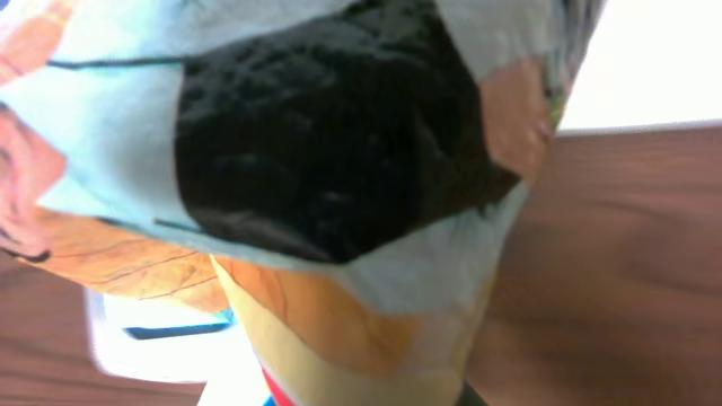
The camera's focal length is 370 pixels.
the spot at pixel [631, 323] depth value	214 millimeters
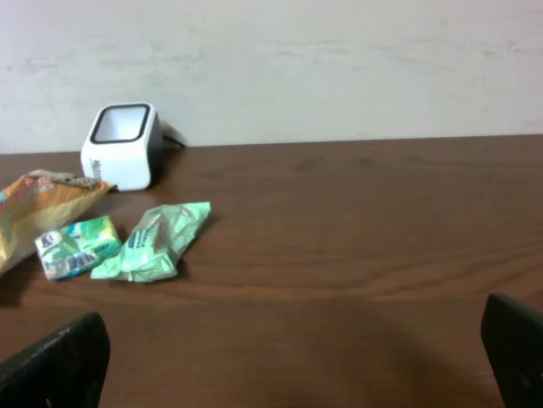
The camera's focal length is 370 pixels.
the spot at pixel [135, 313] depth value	318 millimeters
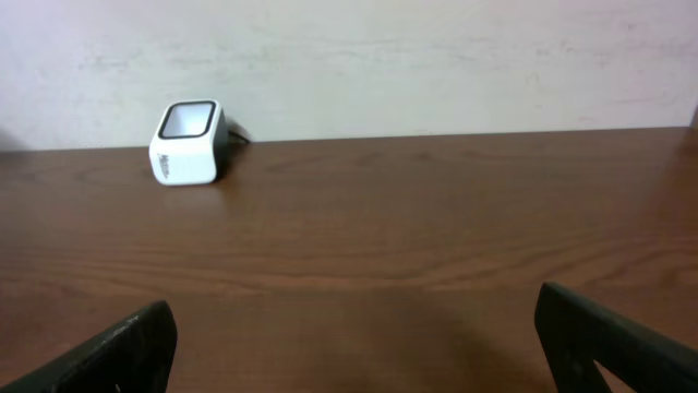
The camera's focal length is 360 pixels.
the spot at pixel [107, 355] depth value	69 millimeters
